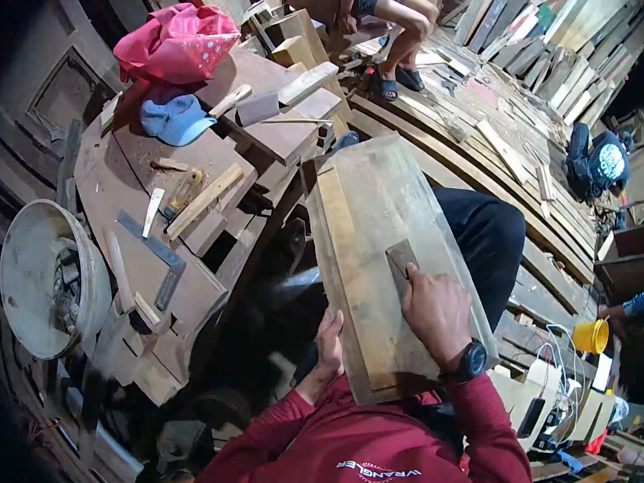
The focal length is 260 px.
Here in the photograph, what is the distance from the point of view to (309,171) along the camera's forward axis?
0.65m

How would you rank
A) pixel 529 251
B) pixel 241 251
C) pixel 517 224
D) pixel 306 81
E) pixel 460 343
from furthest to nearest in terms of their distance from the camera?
pixel 529 251
pixel 241 251
pixel 306 81
pixel 517 224
pixel 460 343

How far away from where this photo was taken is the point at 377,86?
132.6 cm

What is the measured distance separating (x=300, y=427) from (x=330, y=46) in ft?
5.01

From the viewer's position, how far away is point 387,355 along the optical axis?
1.319 feet

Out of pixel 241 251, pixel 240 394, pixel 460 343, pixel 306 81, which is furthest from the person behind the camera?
pixel 240 394

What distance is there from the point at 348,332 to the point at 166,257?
0.40m

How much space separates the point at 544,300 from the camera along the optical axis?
48.86 inches

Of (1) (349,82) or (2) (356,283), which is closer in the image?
(2) (356,283)

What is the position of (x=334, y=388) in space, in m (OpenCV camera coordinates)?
(0.015, 0.278, 0.423)

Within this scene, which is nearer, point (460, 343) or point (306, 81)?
point (460, 343)

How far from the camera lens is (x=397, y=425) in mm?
294

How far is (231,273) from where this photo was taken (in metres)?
0.71

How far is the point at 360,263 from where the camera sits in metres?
0.49

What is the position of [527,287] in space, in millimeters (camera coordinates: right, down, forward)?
(1340, 321, 1259)

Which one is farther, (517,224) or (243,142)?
(243,142)

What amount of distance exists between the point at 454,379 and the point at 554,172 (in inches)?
96.69

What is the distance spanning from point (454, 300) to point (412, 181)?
312 mm

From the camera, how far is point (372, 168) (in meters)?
0.56

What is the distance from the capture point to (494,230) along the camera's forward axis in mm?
393

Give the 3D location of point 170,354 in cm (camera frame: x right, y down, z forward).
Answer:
(-43.3, 30.7, 56.5)

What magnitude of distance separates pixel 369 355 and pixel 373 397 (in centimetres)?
8.7

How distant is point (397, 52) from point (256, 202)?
115.2 centimetres
